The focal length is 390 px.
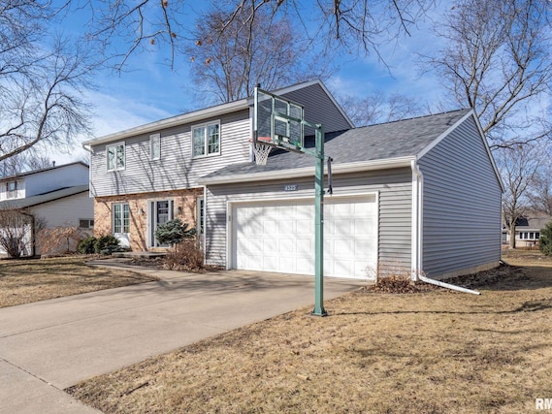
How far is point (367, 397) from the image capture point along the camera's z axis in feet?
10.9

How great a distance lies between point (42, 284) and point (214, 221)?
5.21m

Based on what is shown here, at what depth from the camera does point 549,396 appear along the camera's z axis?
3182mm

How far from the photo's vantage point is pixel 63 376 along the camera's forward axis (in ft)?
12.9

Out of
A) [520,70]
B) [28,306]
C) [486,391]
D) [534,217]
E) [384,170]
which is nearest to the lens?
[486,391]

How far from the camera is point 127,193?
57.9 ft

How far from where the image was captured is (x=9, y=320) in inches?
250

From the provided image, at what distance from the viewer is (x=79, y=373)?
4.02m

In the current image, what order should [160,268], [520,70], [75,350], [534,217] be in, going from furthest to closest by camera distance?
1. [534,217]
2. [520,70]
3. [160,268]
4. [75,350]

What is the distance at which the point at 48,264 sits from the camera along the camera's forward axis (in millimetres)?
13721

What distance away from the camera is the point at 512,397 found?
3.20 metres

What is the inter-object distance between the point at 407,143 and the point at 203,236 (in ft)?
26.3

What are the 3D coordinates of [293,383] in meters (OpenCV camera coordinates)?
(0.16, 1.65, 3.63)

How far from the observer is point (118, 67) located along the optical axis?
17.9 feet

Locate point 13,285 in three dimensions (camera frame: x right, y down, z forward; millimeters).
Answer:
(-6411, 1915, 9380)

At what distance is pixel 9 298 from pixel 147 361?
5576 millimetres

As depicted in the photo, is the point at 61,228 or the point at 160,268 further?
the point at 61,228

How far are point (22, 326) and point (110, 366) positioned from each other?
274 cm

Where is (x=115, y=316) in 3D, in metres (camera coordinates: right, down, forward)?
(-2.69, 1.84, 6.47)

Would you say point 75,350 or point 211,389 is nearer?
point 211,389

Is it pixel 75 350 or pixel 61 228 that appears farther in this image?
pixel 61 228

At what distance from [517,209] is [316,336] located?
41.5 meters

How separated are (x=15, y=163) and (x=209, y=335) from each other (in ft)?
78.5
